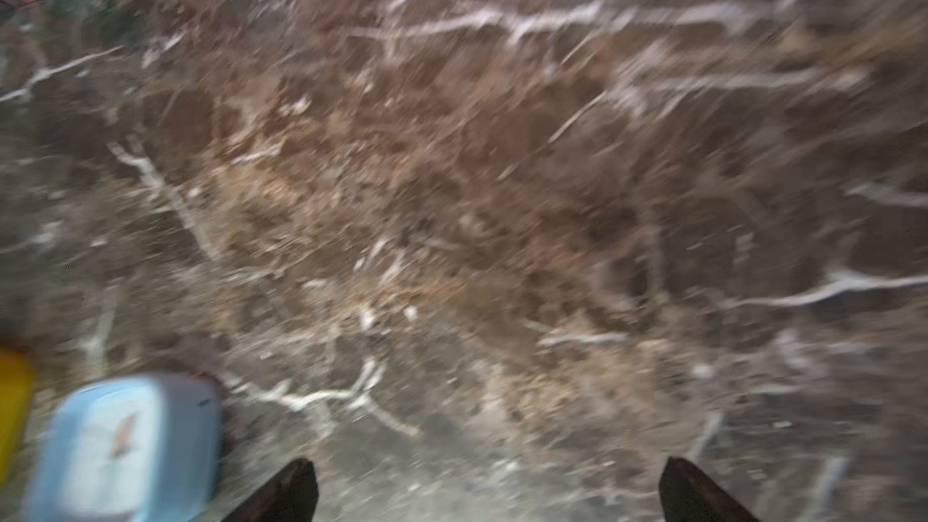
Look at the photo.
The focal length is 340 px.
Before grasping the small light-blue alarm at pixel column 121, row 461, does the gripper need to go left? Reply YES or NO.
YES
Give the along-axis distance from the fingertip plane to the small light-blue alarm at pixel column 121, row 461. Tell me briefly.
73mm along the approach axis.
